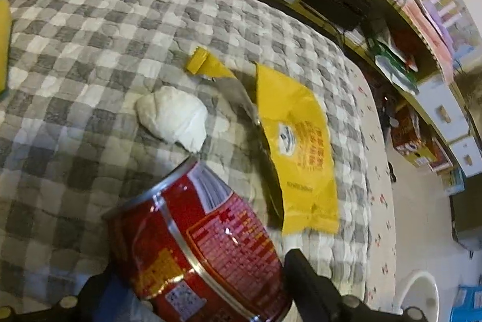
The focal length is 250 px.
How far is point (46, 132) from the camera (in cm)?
11.7
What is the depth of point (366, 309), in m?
0.065
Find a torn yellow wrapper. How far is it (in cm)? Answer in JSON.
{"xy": [298, 146], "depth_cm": 15.3}
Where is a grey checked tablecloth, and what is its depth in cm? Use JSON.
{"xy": [98, 38], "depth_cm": 14.3}
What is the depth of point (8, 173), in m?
0.104
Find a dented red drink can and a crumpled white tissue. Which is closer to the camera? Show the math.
Dented red drink can: at (210, 250), depth ≈ 8.6 cm
Crumpled white tissue: at (174, 116), depth ≈ 12.7 cm
Comparison: 8.6 < 12.7
Closer to the camera: dented red drink can
